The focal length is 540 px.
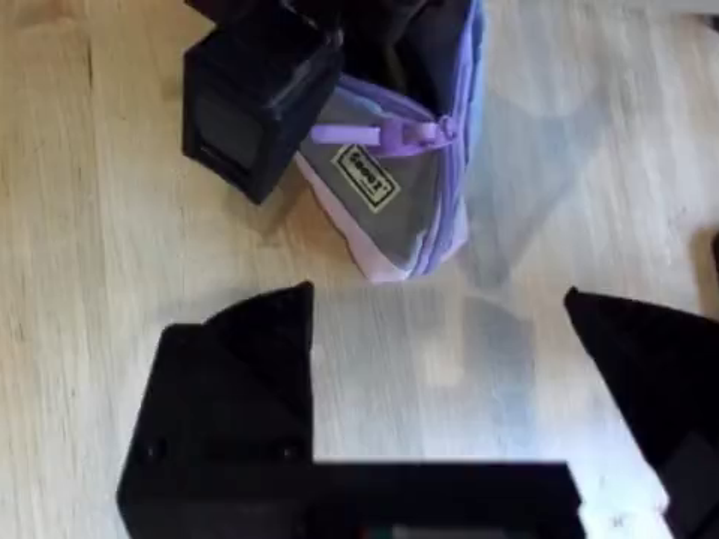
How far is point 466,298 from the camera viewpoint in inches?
13.75

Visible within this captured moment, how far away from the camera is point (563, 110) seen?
1.209ft

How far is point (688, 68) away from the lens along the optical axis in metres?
0.378

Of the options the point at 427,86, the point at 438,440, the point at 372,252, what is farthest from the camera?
the point at 438,440

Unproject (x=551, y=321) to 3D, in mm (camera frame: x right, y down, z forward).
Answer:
(120, 32, 352)

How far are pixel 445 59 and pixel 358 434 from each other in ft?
0.711

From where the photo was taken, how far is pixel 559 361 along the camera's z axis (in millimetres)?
349

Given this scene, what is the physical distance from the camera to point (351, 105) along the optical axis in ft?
0.874

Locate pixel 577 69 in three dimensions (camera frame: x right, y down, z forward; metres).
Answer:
(0.142, -0.131, 0.373)

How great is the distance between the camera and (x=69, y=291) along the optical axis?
1.082 ft

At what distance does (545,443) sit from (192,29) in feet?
1.141

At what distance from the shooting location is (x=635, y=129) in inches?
14.60

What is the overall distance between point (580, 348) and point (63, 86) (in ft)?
1.217

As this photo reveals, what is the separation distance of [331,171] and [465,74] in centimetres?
9.2

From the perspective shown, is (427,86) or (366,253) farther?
(366,253)

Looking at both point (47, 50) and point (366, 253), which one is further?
point (47, 50)

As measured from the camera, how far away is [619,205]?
36.4 centimetres

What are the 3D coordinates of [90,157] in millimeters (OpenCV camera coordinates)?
(-173, -72, 340)

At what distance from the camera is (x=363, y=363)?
339 mm

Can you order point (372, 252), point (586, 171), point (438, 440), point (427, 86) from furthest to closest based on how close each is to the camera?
point (586, 171) > point (438, 440) > point (372, 252) > point (427, 86)

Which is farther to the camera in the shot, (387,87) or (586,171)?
(586,171)

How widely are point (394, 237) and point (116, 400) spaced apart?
0.197 meters

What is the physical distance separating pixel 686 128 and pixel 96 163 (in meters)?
0.383
